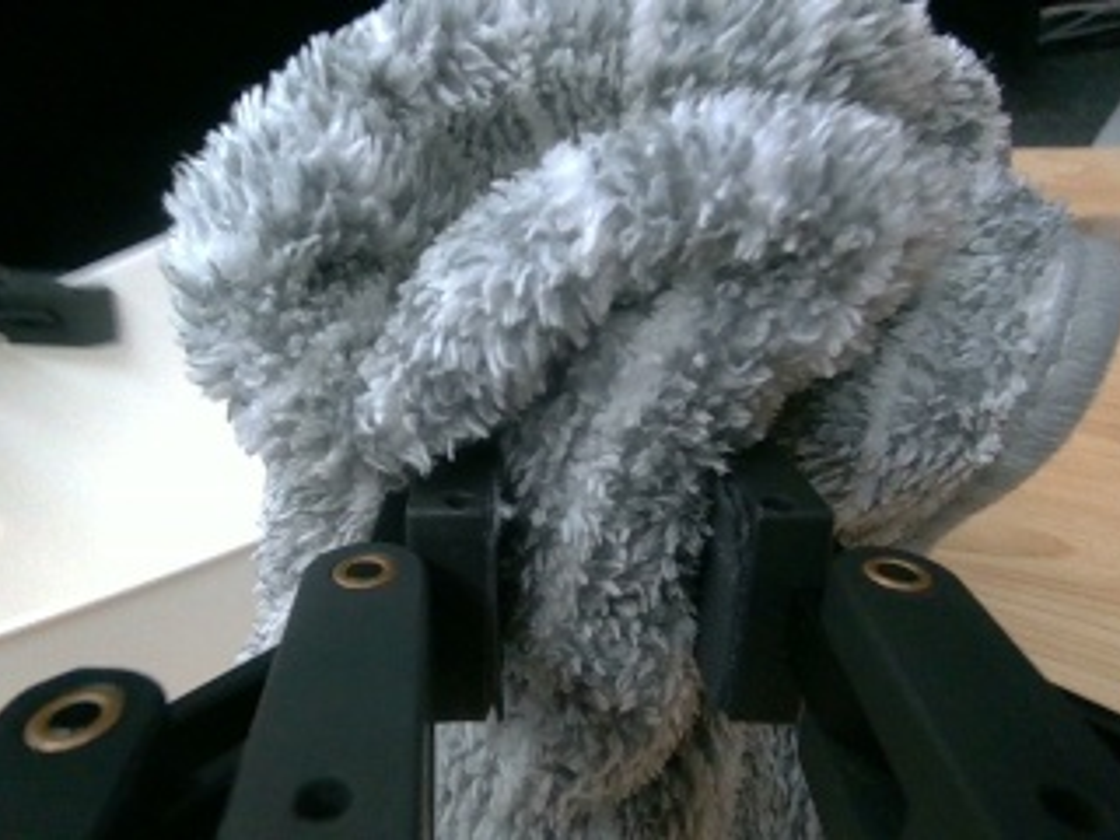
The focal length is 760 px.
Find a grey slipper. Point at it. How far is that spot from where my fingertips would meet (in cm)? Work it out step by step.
Where the fingertips would meet: at (570, 463), depth ≈ 11.2 cm
Grey slipper: at (610, 299), depth ≈ 7.6 cm
Forward = object depth − fingertip depth = 7.6 − 11.2 = -3.6 cm
Right of the fingertips ≈ 0.1 cm
Down from the fingertips ≈ -1.9 cm
Straight-line distance = √(forward² + right² + down²) = √((-3.6)² + 0.1² + (-1.9)²) = 4.1 cm
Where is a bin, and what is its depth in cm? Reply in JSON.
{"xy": [33, 488], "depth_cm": 30.4}
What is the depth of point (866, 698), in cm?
6.0
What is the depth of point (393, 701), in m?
0.054
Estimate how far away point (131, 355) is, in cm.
30.0
